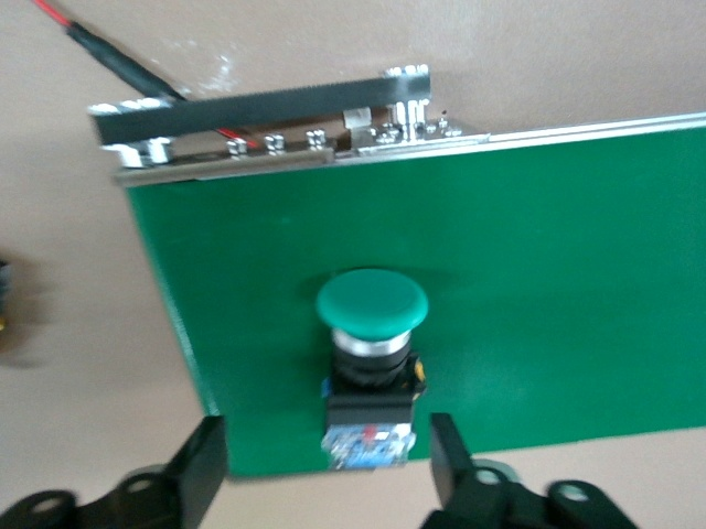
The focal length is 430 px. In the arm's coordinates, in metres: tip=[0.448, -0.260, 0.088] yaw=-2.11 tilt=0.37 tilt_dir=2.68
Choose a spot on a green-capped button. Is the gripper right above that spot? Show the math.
Green-capped button: at (373, 303)
Spot straight below the gripper: (329, 416)
Gap right in the image ~ 0.018 m
Gap up in the image ~ 0.046 m
Image right, in the arm's axes = (cos(yaw), sin(yaw)) = (cos(-2.11), sin(-2.11)) = (-0.513, -0.858)
Image up, in the arm's axes = (-sin(yaw), cos(yaw)) = (0.858, -0.513)
Move = gap right * image right + gap up * image up = 0.018 * (-0.513, -0.858) + 0.046 * (0.858, -0.513) = (0.030, -0.039) m
Target = tip + move = (0.448, -0.260) + (0.030, -0.039) = (0.478, -0.299) m
Length of the move = sqrt(0.030**2 + (-0.039)**2) = 0.049 m
Lined up (within 0.02 m)? 0.049 >= 0.02, so no
